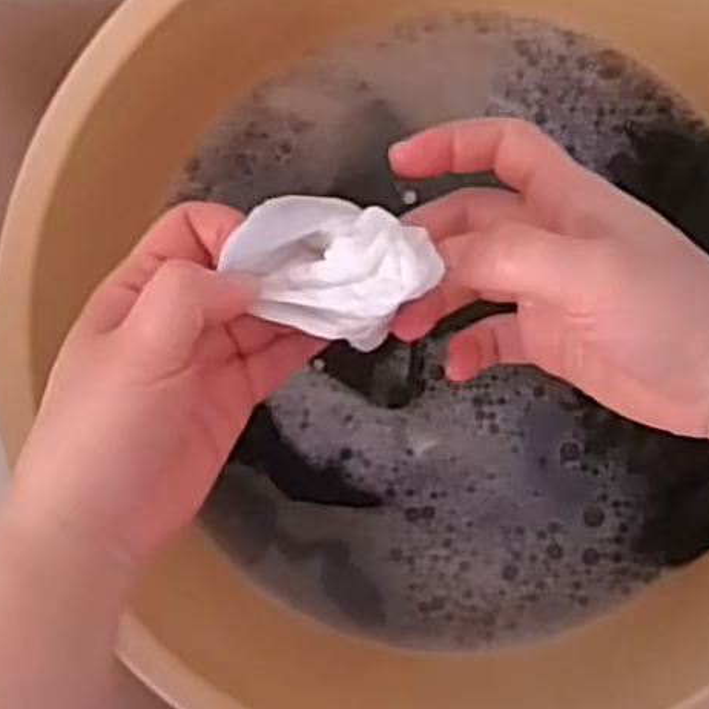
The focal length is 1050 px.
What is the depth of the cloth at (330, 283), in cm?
34.0
